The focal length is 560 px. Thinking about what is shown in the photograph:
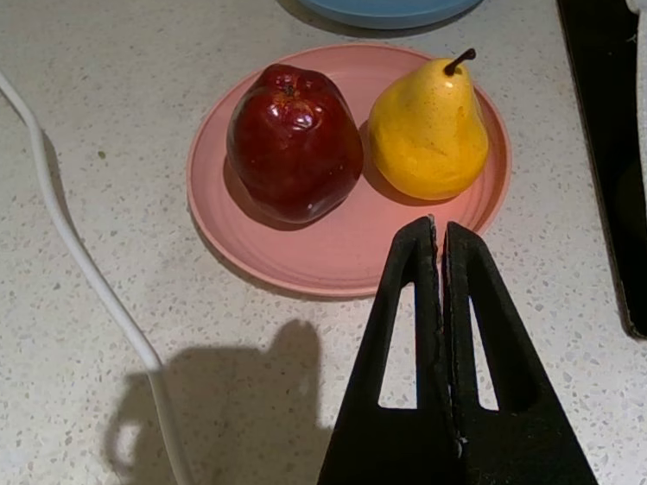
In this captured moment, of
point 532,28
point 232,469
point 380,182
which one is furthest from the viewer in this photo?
point 532,28

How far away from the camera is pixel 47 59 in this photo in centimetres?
45.7

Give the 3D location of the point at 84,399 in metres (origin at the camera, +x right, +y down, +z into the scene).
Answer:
(-0.125, 0.083, 0.306)

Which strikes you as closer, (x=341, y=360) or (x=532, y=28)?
(x=341, y=360)

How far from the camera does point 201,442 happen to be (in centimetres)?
28.6

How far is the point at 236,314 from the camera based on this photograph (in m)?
0.321

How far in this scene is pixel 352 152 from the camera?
1.028 feet

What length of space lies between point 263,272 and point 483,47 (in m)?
0.239

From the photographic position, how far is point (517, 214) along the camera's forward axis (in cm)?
32.8

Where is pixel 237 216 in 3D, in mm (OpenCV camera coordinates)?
(-51, -16, 348)

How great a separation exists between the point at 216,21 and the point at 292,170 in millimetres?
227

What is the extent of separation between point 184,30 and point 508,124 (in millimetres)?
262

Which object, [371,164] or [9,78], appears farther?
[9,78]

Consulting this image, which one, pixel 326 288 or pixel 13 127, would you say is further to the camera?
pixel 13 127

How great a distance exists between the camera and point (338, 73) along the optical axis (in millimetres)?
402

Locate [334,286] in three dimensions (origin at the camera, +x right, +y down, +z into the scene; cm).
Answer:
(0.7, 2.4, 30.8)

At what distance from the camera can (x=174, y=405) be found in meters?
0.298

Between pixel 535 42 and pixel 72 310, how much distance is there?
0.359 metres

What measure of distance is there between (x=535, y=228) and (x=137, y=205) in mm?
247

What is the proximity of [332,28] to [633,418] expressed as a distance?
0.342 m

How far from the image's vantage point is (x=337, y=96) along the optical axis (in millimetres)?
304

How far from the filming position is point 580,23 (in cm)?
40.4

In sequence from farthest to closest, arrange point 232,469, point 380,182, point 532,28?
point 532,28
point 380,182
point 232,469
